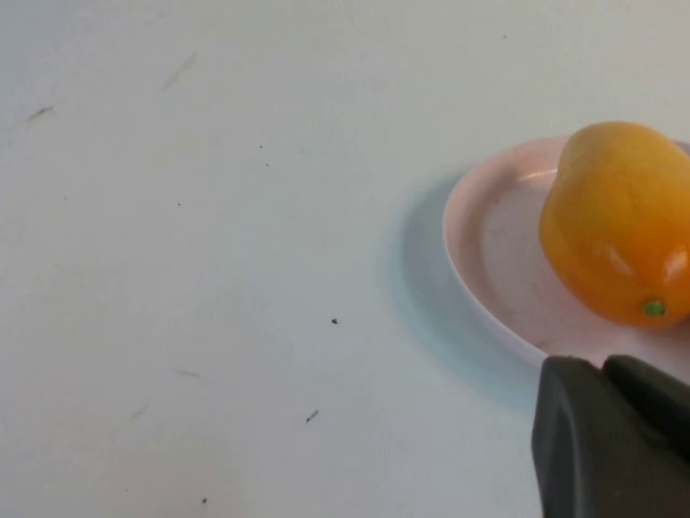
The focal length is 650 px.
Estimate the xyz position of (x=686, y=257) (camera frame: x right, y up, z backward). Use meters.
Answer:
(0.127, 0.006, -0.244)

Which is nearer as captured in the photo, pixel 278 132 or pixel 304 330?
pixel 304 330

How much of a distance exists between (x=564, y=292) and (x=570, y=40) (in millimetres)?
296

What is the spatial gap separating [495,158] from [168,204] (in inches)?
7.21

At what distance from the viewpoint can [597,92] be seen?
45.8 centimetres

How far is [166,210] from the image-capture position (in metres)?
0.356

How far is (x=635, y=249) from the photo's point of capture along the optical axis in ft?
0.820

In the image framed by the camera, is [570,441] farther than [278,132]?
No

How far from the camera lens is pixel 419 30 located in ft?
1.748

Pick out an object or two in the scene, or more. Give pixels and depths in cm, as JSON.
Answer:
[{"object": "pink plate", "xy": [485, 255], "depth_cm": 32.7}]

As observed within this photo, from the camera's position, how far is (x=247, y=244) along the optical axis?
1.103ft

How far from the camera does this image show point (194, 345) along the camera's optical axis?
0.286 meters

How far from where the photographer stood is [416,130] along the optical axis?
41.9cm

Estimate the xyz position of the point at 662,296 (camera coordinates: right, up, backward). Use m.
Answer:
(0.121, -0.009, -0.248)

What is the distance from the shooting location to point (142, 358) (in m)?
0.281

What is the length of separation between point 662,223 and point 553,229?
4.2 centimetres

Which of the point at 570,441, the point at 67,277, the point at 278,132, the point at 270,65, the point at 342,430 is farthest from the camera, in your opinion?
the point at 270,65

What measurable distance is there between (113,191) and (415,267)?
0.577ft
